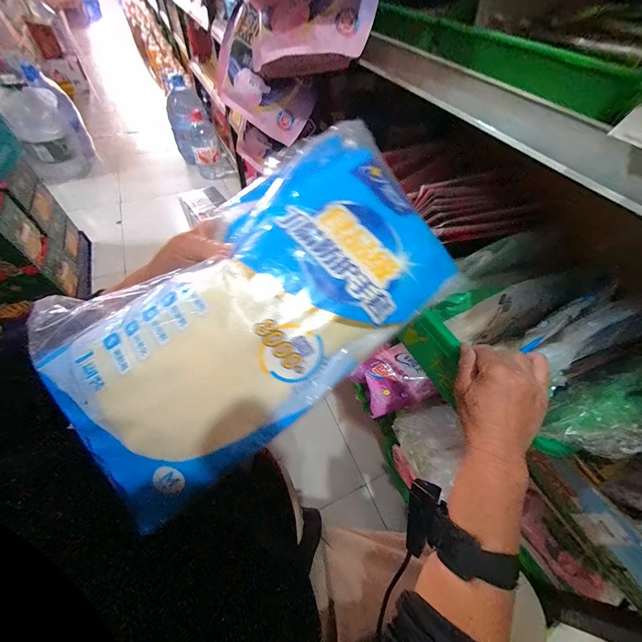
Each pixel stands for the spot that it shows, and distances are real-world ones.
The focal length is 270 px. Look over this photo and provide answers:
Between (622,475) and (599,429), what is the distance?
19.6cm

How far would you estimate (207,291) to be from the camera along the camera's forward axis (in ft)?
0.706

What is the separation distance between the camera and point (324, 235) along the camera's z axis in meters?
0.235

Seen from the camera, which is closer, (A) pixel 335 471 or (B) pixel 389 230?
(B) pixel 389 230

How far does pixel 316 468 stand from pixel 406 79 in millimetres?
900

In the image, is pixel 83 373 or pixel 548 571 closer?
pixel 83 373

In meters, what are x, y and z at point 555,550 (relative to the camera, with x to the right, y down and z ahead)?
(0.382, 0.375, 0.447)

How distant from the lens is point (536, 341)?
0.363m

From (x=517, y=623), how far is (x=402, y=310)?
0.411 metres

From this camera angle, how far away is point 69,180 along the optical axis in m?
1.493

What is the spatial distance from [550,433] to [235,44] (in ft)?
2.377

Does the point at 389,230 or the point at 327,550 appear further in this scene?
the point at 327,550

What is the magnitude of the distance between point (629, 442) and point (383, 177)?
0.344 meters

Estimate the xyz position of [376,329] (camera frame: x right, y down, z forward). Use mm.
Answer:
(48, 7, 240)

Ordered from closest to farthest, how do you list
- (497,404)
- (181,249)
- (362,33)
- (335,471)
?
(181,249), (497,404), (362,33), (335,471)

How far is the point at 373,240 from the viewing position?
0.812 ft

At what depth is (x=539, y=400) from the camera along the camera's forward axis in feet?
0.936

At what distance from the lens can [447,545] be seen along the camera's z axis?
266 millimetres

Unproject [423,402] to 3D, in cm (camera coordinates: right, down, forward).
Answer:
(21.0, 16.7, 56.1)

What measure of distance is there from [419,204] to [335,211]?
25.3 cm

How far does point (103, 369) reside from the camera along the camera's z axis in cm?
20.8

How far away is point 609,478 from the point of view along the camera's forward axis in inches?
14.61

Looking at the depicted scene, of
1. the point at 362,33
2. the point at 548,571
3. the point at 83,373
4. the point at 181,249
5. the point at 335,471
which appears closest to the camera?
the point at 83,373
